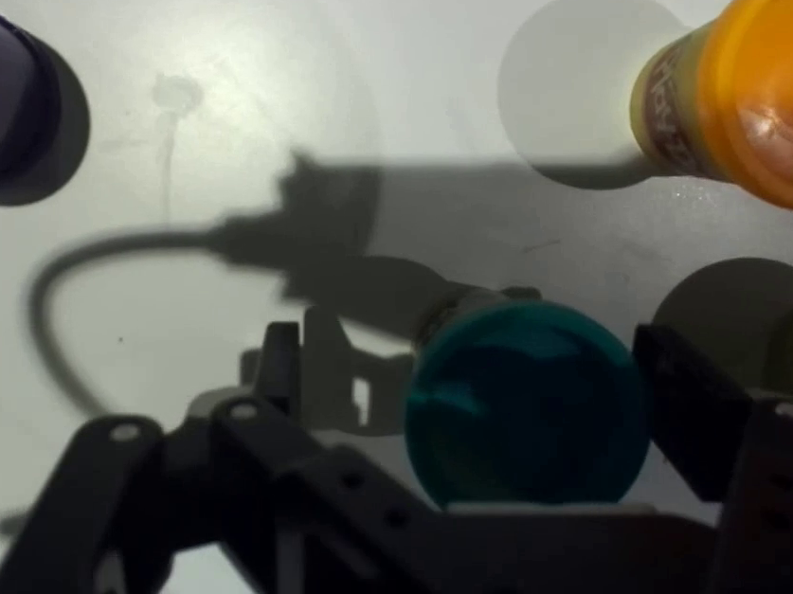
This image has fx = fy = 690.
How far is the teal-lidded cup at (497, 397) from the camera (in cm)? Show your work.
Real span ≈ 4.8 cm
Edges: (407, 399), (646, 394)
Span in the image = √((646 − 407)² + (399 − 394)²) = 239 px
Depth = focal length × real span / span in the image = 690 × 4.8 / 239 = 13.9 cm
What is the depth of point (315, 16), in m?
0.184
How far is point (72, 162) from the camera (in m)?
0.189
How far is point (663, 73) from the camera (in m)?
0.163
